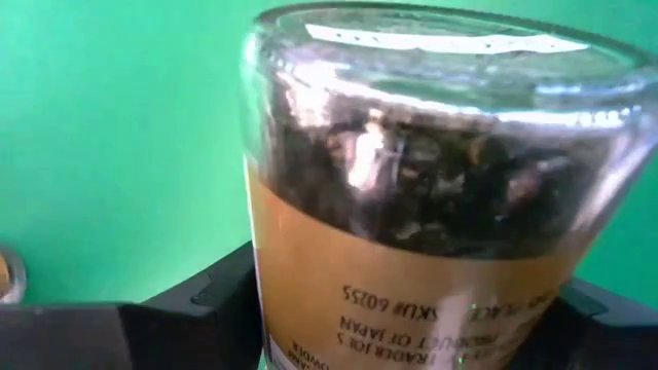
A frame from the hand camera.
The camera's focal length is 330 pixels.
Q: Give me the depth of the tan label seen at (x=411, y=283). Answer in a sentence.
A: The tan label seen at (x=411, y=283) has a depth from the camera of 4.9 centimeters.
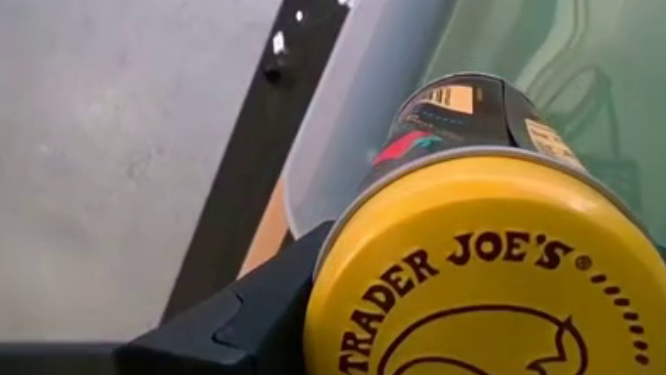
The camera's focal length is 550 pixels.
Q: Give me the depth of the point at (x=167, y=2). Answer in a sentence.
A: The point at (x=167, y=2) has a depth from the camera of 120.3 centimeters.
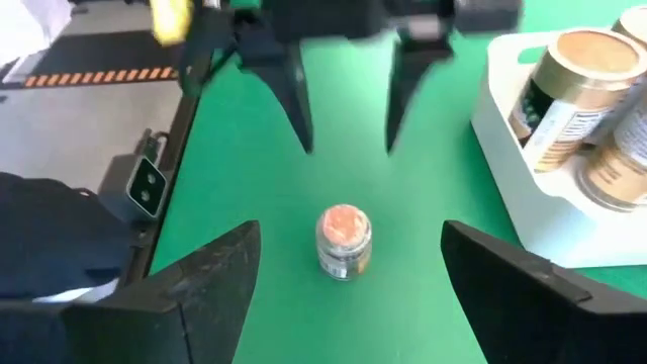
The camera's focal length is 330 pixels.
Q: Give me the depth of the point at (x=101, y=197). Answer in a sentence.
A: The point at (x=101, y=197) has a depth from the camera of 25.6 centimeters.
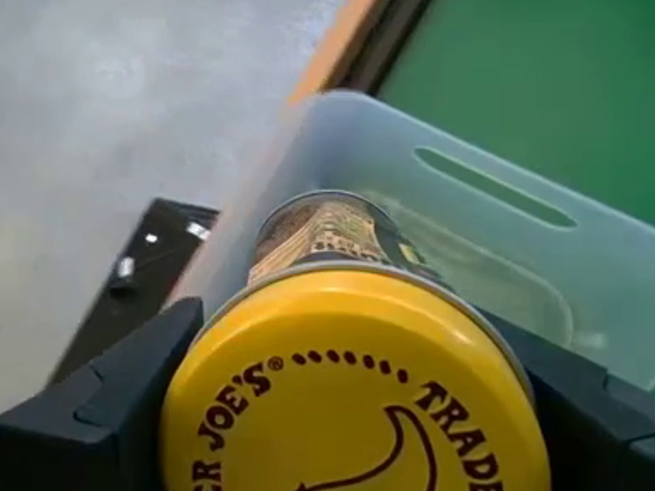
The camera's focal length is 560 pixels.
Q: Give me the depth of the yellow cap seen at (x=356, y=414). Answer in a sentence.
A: The yellow cap seen at (x=356, y=414) has a depth from the camera of 7.0 centimeters.
